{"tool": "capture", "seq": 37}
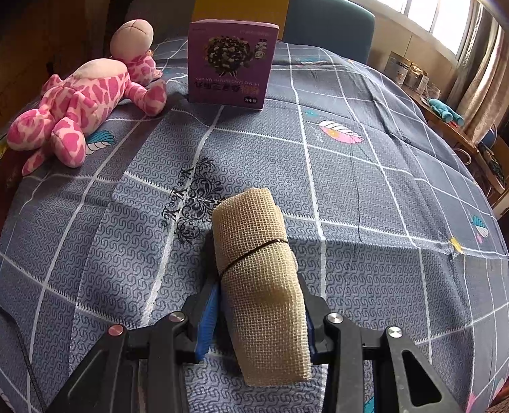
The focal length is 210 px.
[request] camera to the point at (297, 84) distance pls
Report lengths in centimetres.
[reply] 36.6 cm.
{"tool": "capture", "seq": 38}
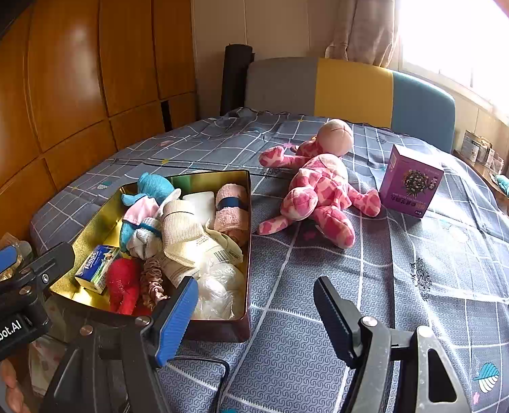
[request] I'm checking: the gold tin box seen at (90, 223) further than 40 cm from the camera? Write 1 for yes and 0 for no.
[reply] 0
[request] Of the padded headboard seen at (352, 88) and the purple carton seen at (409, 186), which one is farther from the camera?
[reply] The padded headboard.
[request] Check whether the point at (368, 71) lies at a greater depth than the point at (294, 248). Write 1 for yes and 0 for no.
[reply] 1
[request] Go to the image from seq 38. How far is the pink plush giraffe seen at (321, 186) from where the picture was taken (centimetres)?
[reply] 28.0 cm.
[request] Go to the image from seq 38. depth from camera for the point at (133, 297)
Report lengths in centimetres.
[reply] 19.0 cm.
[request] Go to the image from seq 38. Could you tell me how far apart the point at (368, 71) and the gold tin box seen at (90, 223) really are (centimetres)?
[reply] 114.7 cm.
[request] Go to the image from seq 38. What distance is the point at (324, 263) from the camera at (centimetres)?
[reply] 25.2 cm.
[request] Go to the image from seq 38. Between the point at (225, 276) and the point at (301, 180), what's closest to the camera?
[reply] The point at (225, 276).
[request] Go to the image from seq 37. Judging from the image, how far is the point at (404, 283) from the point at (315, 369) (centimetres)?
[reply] 10.1 cm.
